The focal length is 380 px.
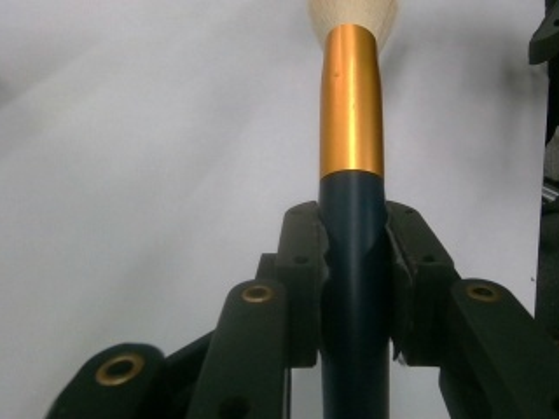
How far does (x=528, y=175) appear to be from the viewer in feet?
0.785

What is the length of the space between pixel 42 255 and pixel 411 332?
0.152m

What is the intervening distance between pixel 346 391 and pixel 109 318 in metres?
0.109

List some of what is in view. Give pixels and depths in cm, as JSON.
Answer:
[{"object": "makeup brush", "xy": [350, 96], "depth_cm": 8.7}]

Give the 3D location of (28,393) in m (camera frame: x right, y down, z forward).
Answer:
(-0.083, 0.062, 0.134)

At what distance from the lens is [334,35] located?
0.315 feet

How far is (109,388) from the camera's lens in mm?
55

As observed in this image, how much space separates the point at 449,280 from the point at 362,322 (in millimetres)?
20

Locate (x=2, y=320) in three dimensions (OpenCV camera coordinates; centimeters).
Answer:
(-10.0, 4.0, 14.6)

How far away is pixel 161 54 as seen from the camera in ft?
0.810

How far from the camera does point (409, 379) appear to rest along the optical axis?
153mm

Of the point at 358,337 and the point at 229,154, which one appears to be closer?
the point at 358,337

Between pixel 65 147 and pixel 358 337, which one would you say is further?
pixel 65 147

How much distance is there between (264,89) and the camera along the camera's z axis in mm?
244

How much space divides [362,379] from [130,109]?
0.636 ft

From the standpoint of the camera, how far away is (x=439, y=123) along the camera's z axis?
0.256 metres

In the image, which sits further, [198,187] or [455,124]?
[455,124]

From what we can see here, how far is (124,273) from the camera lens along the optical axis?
0.532 feet
